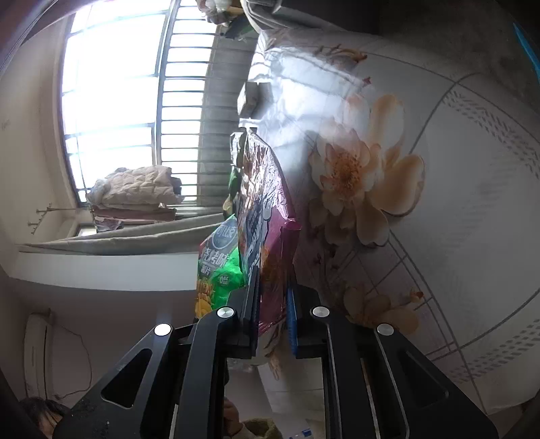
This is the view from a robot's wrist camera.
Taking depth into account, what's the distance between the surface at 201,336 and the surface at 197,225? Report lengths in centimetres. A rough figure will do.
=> They're about 161 centimetres apart.
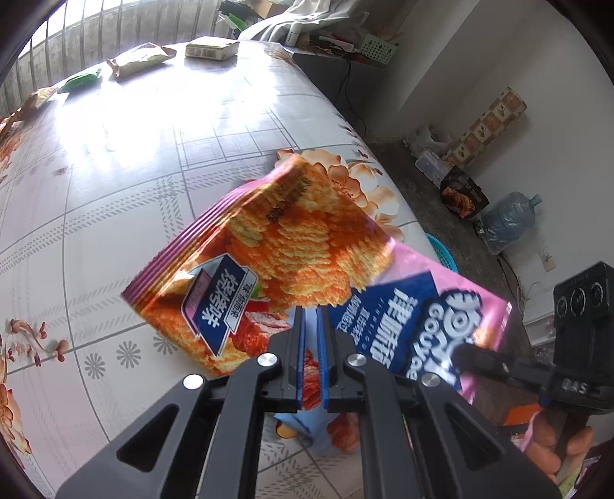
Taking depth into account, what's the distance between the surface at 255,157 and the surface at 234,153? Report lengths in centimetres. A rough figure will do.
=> They're about 2 centimetres apart.
